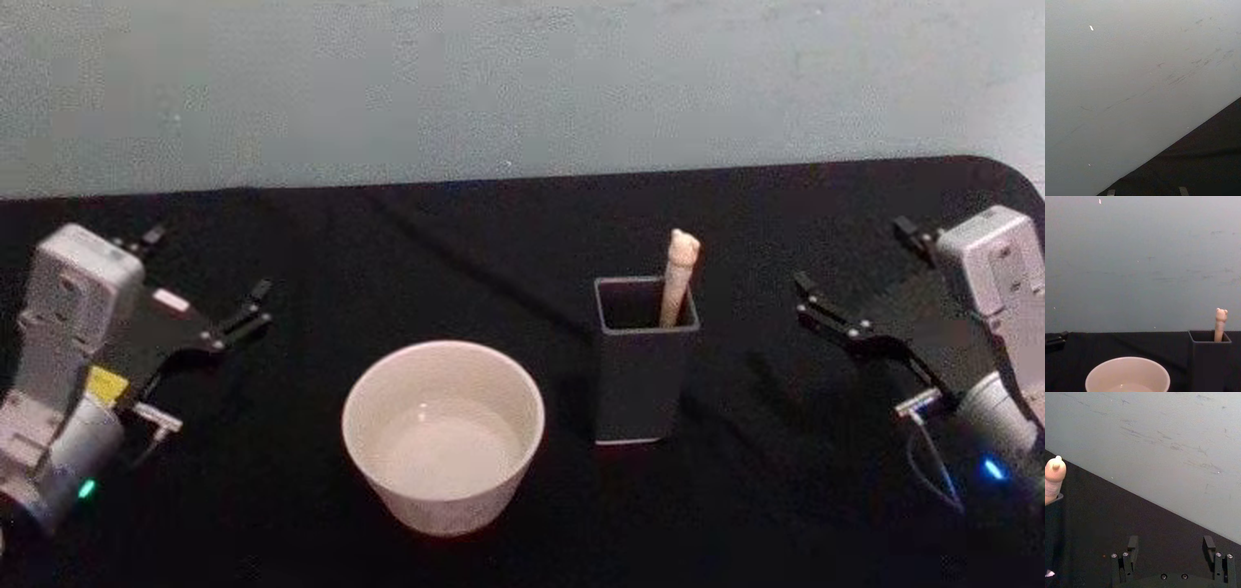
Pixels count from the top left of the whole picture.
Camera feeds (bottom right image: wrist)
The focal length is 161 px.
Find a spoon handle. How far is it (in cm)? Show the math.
Pixel: (1053, 477)
Edge pixels: (1049, 502), (1057, 455)
Apparent size = √((1057 − 1049)² + (502 − 455)²) = 48 px
True size ≈ 4.6 cm
Depth = focal length × true size ÷ apparent size = 161 × 4.6 ÷ 48 = 15.4 cm
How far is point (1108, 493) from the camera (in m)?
0.413
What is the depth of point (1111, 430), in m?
0.424
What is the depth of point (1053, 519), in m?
0.169
